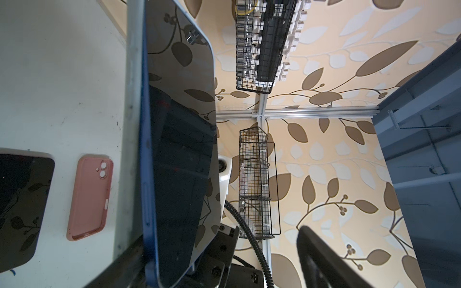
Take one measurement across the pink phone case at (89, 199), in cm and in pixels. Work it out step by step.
Actual span: about 7.5 cm
Edges: (72, 197), (108, 202)
Span in pixels = sqrt((108 - 72)^2 + (202 - 197)^2) = 36 px
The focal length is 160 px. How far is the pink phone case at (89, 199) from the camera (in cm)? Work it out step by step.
Distance from the camera = focal length * actual span / span in pixels = 160 * 7.5 / 36 = 33.3 cm
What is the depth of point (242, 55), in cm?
32.5
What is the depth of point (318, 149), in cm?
73.5
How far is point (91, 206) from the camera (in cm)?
34.2
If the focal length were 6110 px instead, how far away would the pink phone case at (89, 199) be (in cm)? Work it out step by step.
Distance from the camera = focal length * actual span / span in pixels = 6110 * 7.5 / 36 = 1272.9 cm
